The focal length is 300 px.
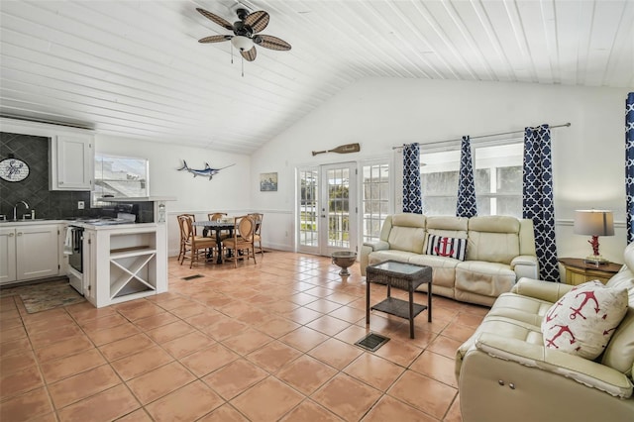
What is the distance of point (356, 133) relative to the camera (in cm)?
575

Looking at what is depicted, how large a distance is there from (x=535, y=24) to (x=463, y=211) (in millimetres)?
2528

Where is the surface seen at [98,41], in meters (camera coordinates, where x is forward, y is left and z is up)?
(3.48, 2.55, 1.98)

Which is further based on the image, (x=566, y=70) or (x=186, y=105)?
(x=186, y=105)

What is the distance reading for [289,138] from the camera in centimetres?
695

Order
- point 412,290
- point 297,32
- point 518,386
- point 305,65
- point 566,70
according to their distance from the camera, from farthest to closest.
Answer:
point 305,65 > point 297,32 > point 566,70 > point 412,290 > point 518,386

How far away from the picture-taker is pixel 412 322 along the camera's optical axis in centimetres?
263

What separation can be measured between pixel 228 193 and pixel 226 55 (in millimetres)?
3898

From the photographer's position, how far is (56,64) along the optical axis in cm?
367

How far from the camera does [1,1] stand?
9.28 feet

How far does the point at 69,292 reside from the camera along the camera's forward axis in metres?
3.94

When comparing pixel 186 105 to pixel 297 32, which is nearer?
pixel 297 32

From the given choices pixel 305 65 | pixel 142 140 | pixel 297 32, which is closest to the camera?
pixel 297 32

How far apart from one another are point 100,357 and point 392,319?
2573 mm

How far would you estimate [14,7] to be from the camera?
2.91 metres

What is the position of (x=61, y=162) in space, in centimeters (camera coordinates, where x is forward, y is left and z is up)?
(470, 403, 76)

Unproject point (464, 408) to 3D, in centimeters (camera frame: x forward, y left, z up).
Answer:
(149, -74, -99)

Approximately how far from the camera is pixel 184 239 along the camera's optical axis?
5629 millimetres

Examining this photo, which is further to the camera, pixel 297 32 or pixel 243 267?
pixel 243 267

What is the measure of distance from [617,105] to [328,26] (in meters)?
3.47

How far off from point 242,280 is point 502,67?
4.45 metres

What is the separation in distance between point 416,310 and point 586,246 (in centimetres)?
256

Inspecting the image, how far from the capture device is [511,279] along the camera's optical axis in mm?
3160
